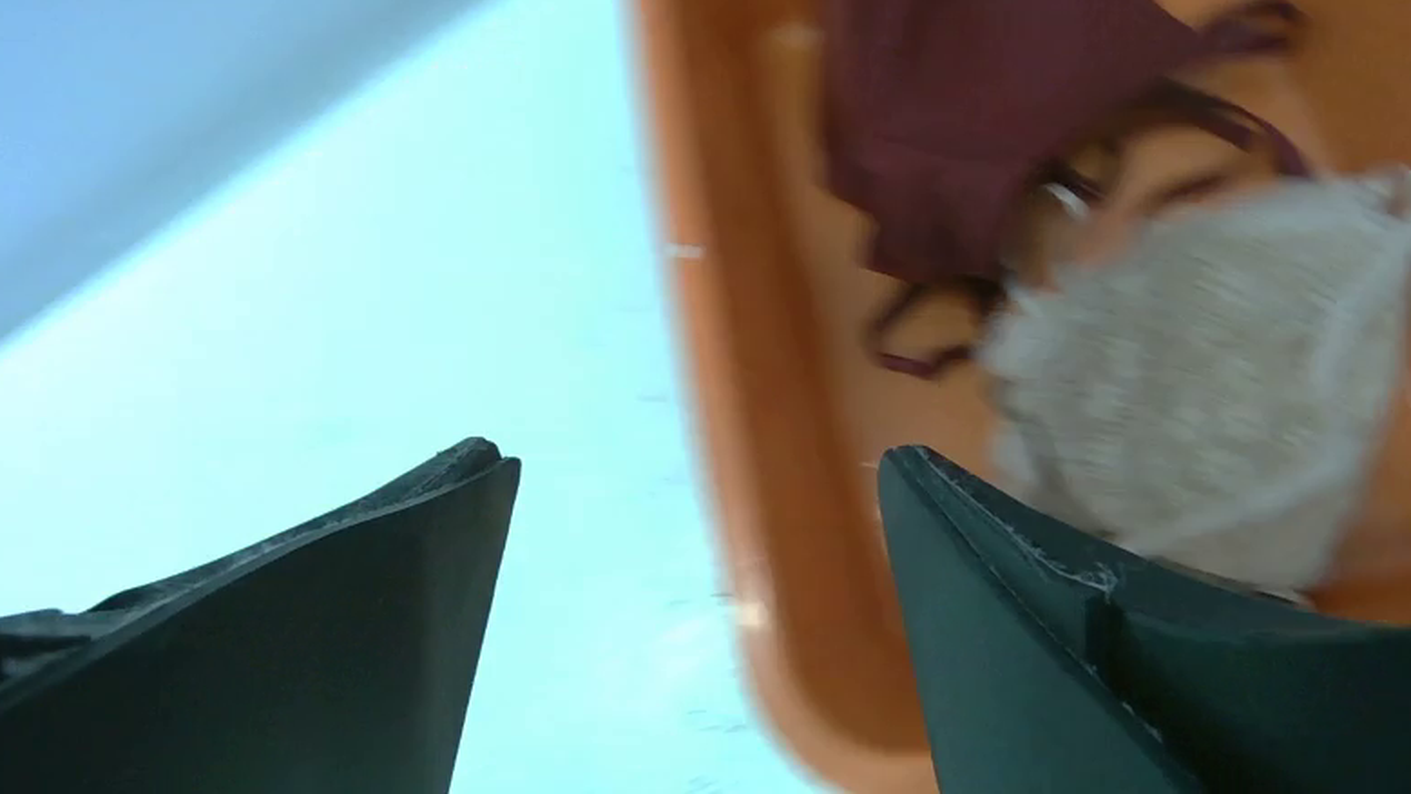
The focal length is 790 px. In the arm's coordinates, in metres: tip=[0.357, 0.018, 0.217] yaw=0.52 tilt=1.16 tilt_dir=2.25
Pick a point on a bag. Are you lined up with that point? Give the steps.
Bag: pixel (1196, 376)
Where the gripper would land if lowered vertically: (856, 514)
Error right in the image ≈ 0.122 m
Error up in the image ≈ 0.041 m
Image right, in the arm's axes = (cos(yaw), sin(yaw)) = (cos(0.52), sin(0.52)) = (0.868, 0.497)
Image up, in the arm's axes = (-sin(yaw), cos(yaw)) = (-0.497, 0.868)
Move = error right × image right + error up × image up = 0.122 × (0.868, 0.497) + 0.041 × (-0.497, 0.868) = (0.086, 0.096) m
Target = tip + move = (0.357, 0.018) + (0.086, 0.096) = (0.443, 0.114) m
Distance to move = √(0.086² + 0.096²) = 0.129 m
Lined up (within 0.02 m)? 0.129 ≥ 0.02, so no
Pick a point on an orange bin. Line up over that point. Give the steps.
Orange bin: pixel (1372, 96)
Where the gripper would land if lowered vertically: (856, 514)
Error right in the image ≈ 0.197 m
Error up in the image ≈ 0.142 m
Image right, in the arm's axes = (cos(yaw), sin(yaw)) = (cos(0.52), sin(0.52)) = (0.868, 0.497)
Image up, in the arm's axes = (-sin(yaw), cos(yaw)) = (-0.497, 0.868)
Move = error right × image right + error up × image up = 0.197 × (0.868, 0.497) + 0.142 × (-0.497, 0.868) = (0.100, 0.221) m
Target = tip + move = (0.357, 0.018) + (0.100, 0.221) = (0.457, 0.239) m
Distance to move = √(0.100² + 0.221²) = 0.243 m
Lined up already (within 0.02 m)? 0.243 ≥ 0.02, so no
